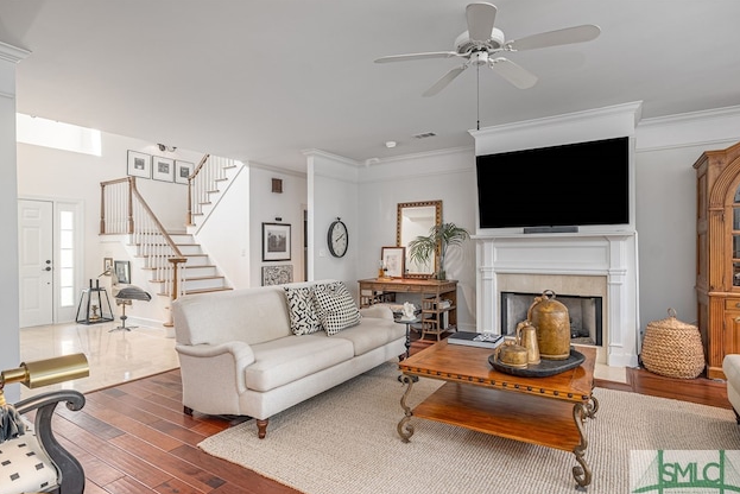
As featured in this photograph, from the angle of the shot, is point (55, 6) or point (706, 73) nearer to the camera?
point (55, 6)

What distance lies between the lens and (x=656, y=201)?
14.4 feet

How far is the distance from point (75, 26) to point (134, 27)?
35 centimetres

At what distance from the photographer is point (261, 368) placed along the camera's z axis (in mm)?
2668

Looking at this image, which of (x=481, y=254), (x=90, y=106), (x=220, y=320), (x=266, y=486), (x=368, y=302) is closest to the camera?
(x=266, y=486)

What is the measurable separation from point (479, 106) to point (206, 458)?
11.9ft

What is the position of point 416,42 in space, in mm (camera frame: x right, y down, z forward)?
(304, -1345, 2723)

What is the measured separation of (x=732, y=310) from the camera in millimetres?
3628

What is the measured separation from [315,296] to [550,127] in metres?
3.04

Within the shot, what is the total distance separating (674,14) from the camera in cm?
240

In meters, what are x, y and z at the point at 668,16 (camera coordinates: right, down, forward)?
(1.74, -1.35, 2.41)

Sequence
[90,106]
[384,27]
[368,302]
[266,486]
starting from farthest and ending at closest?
1. [368,302]
2. [90,106]
3. [384,27]
4. [266,486]

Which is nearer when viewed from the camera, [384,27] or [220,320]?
[384,27]

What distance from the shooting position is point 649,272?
4432 mm

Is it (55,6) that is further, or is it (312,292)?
(312,292)

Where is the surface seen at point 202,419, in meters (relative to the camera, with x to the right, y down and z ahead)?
(-1.21, 1.25, 2.99)

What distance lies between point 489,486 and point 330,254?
4222 millimetres

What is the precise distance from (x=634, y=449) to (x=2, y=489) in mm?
2989

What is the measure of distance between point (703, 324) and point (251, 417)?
13.8 ft

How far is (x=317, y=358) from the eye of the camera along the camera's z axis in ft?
10.0

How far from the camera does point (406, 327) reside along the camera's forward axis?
13.7 feet

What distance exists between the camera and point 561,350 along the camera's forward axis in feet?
8.11

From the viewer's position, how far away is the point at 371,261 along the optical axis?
253 inches
